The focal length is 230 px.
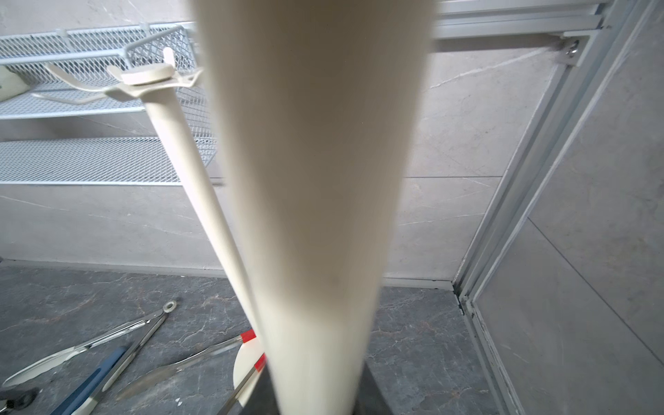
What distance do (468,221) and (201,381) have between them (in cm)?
50.8

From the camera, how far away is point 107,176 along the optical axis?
11.32 inches

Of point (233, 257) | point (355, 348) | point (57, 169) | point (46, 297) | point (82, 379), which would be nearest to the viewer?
point (355, 348)

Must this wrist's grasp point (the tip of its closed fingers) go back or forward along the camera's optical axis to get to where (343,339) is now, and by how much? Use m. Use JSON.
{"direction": "back", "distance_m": 0.020}

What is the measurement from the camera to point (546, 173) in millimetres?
303

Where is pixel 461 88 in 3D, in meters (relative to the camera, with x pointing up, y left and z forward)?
(0.139, -0.177, 0.288)

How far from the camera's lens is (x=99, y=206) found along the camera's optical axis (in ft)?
1.565

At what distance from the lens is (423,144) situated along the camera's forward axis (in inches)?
13.18

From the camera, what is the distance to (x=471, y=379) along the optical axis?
1.154ft

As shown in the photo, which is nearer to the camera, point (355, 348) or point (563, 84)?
point (355, 348)

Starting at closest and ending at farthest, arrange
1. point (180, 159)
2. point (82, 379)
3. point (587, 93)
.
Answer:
point (180, 159)
point (587, 93)
point (82, 379)

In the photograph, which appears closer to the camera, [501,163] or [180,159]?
[180,159]

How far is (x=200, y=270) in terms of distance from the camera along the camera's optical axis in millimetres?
536

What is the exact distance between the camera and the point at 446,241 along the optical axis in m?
0.433

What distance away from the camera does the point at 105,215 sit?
1.610ft

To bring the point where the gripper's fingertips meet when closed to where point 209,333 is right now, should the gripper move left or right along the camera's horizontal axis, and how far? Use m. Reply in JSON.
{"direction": "left", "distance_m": 0.204}

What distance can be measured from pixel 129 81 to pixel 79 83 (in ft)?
0.096

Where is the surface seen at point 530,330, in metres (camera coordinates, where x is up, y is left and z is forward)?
(-0.165, -0.306, 0.336)

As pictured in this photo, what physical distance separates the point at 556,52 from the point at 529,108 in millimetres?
57

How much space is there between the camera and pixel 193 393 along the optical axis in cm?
36.0

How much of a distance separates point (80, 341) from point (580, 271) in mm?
777

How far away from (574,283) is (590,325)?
0.134ft

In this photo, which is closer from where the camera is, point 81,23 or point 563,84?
point 563,84

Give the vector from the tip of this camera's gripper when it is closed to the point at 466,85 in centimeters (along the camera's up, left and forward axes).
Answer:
(19.2, -18.0, 19.1)

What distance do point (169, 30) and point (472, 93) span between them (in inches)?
13.87

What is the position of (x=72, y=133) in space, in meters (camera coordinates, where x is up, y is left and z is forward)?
(0.115, 0.408, 0.383)

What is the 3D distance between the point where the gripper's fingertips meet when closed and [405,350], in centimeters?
36.7
